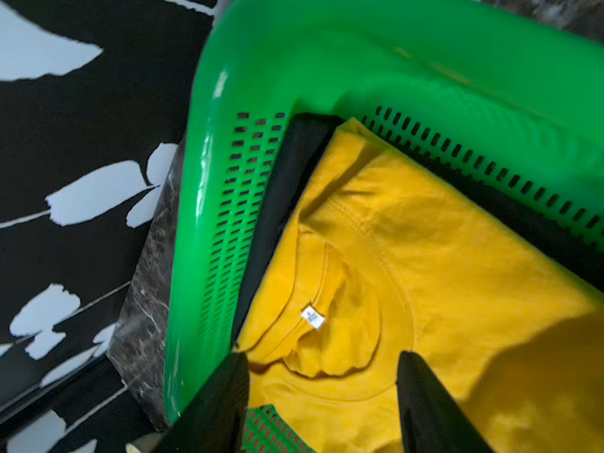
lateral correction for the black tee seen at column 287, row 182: Left
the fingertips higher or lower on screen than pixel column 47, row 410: Higher
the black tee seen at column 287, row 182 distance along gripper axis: 0.102 meters
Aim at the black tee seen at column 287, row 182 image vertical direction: Up
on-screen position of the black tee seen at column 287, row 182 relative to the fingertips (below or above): Above
